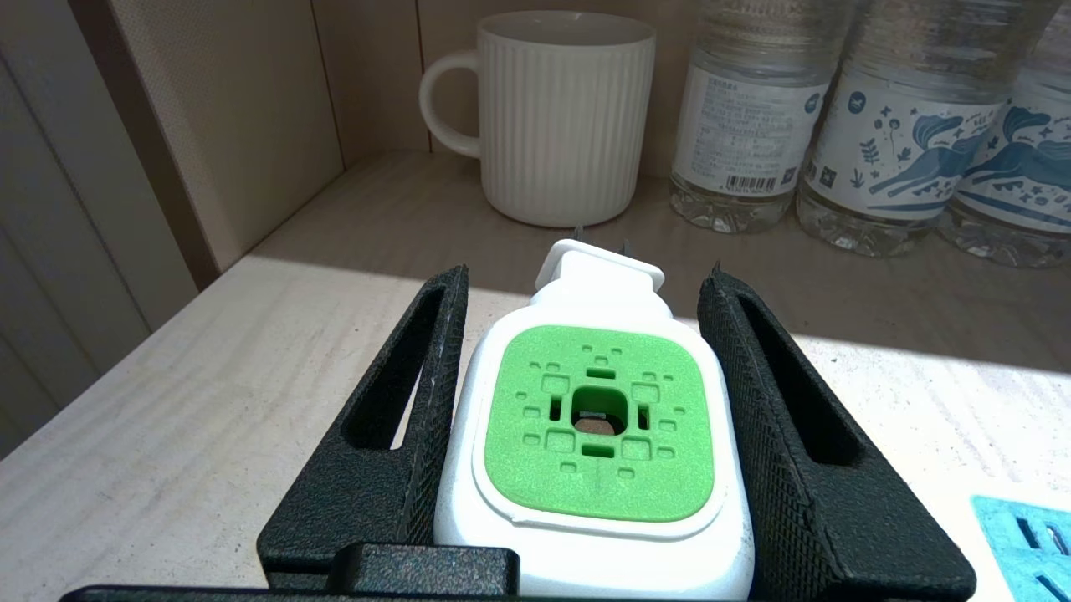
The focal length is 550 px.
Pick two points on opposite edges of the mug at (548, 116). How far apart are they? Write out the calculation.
True span ≈ 13.1 cm
Edges: (419, 98), (642, 130)
Span in pixels = √((642 - 419)² + (130 - 98)²) = 225 px
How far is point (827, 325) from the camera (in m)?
0.251
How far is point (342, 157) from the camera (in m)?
0.369
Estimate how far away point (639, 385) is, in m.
0.088
